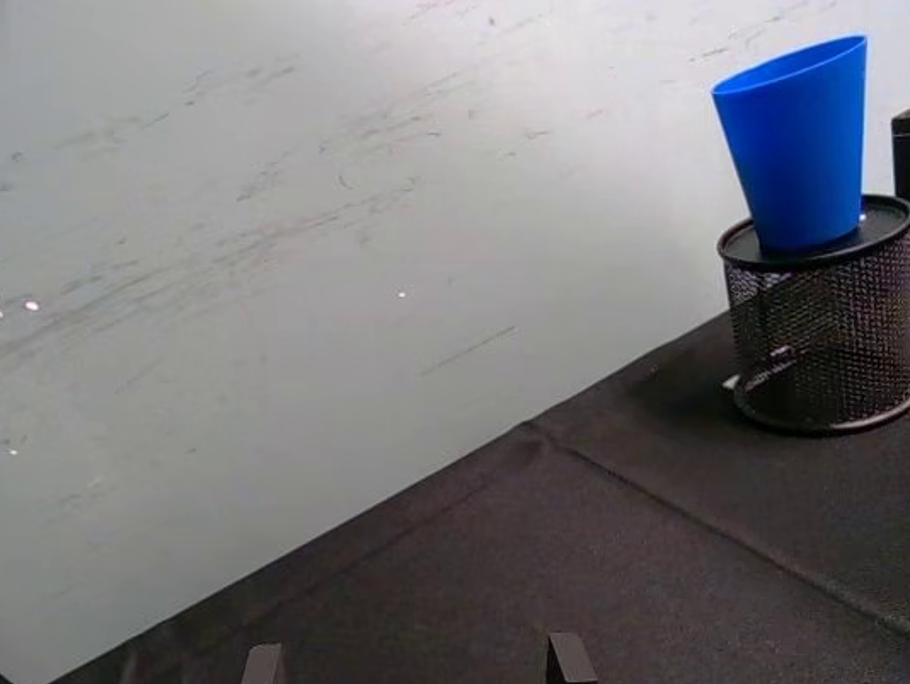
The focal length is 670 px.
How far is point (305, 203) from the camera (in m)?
0.640
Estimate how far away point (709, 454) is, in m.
0.364
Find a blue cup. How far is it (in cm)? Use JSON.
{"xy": [789, 110], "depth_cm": 29.2}
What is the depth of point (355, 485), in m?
0.750
